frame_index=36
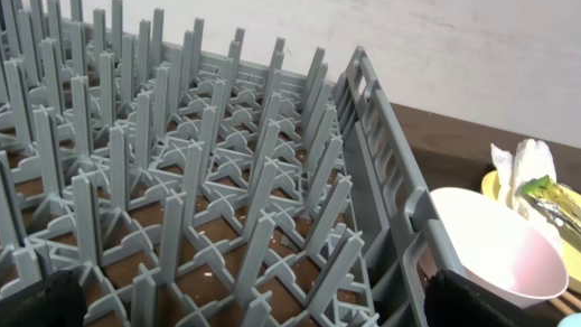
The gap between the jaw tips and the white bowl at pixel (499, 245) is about 13.4 inches.
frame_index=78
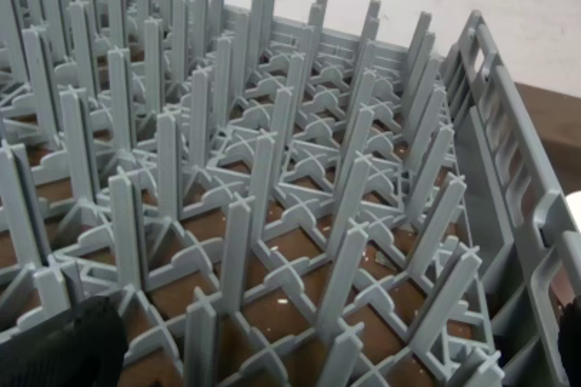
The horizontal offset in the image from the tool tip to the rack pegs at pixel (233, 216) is 1.7 inches to the left.
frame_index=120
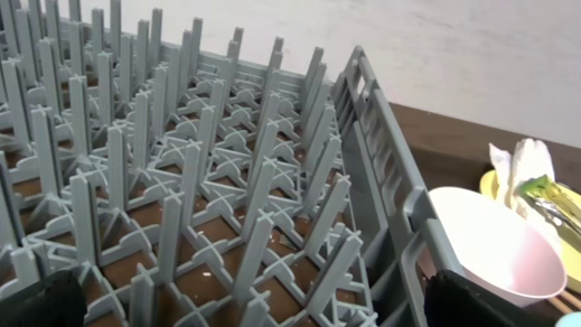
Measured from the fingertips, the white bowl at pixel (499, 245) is 13.4 inches away.
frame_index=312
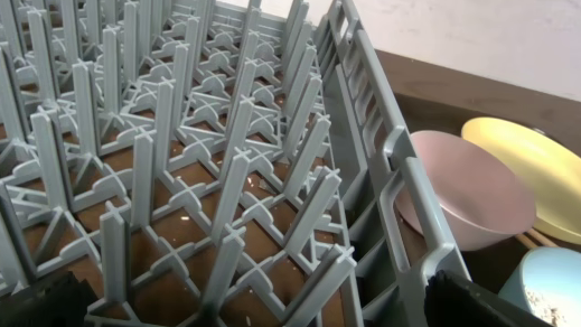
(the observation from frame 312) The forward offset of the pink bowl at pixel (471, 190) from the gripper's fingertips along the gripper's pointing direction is 9.0 inches.
